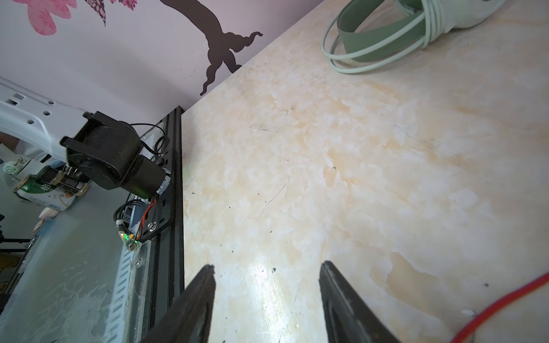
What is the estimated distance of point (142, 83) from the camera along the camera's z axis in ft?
1.814

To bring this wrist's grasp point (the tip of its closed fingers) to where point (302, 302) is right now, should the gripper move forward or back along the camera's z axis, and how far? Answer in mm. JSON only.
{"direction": "forward", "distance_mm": 78}

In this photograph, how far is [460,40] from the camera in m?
0.240

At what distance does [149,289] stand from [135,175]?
0.547 feet

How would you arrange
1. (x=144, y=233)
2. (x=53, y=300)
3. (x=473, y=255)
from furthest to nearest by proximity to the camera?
(x=53, y=300) > (x=144, y=233) > (x=473, y=255)

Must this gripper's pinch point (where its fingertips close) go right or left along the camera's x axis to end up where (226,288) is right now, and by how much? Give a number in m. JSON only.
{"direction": "left", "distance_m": 0.043}

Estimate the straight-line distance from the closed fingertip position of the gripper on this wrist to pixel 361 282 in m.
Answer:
0.112

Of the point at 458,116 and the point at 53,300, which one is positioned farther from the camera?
the point at 53,300

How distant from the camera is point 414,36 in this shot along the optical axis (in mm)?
234

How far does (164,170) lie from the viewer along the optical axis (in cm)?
38.4

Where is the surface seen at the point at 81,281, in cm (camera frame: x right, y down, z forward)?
(-32.9, 20.0, 34.3)

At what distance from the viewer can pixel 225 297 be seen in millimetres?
208

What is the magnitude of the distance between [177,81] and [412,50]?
0.569 meters

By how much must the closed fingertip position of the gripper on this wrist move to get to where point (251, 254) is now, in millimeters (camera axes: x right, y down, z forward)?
(-16, 48, 126)

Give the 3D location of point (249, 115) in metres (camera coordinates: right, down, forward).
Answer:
(-0.033, -0.087, 0.383)

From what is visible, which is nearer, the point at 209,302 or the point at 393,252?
the point at 209,302

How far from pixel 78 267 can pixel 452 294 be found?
558 mm

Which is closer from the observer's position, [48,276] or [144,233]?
[144,233]

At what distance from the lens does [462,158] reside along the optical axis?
17.3 centimetres

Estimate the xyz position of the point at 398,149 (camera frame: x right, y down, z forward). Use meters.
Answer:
(0.140, -0.013, 0.205)

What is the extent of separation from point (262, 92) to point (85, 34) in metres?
0.445

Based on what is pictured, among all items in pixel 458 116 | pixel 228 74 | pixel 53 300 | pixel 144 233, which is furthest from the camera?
pixel 228 74

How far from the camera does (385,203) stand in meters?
0.183

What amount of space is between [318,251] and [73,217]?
26.34 inches

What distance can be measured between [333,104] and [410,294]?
0.740ft

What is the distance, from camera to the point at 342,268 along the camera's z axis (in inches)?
6.74

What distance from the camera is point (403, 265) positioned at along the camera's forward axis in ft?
0.503
